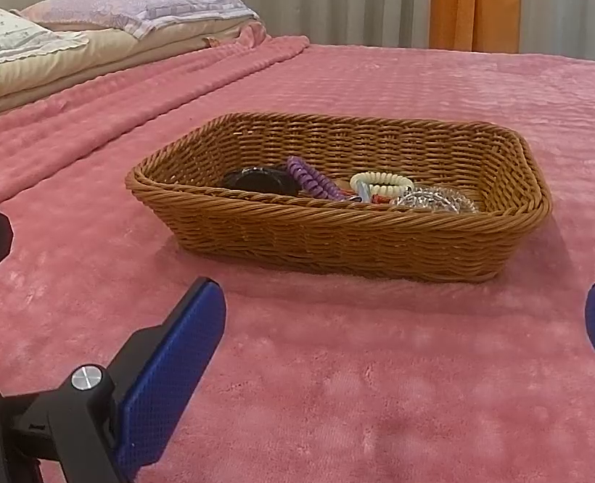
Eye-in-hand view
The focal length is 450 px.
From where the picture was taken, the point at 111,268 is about 319 mm away.
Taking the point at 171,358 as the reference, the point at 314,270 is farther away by 211 mm.
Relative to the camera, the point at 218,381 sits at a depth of 224 mm.
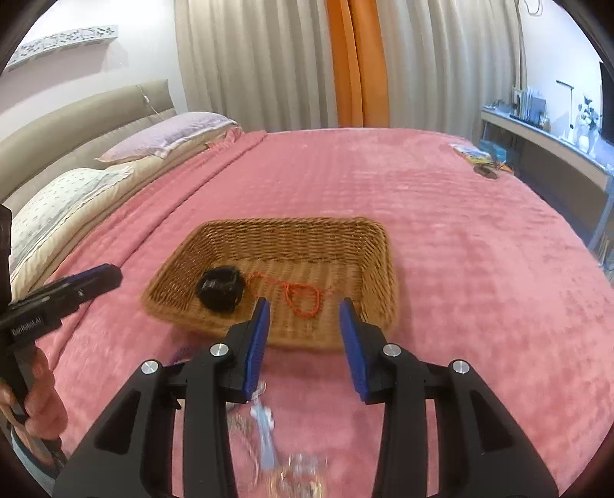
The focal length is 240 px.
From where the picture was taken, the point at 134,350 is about 241 mm away.
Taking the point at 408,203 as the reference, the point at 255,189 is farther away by 144 mm.
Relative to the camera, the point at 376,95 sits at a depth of 1520 mm.
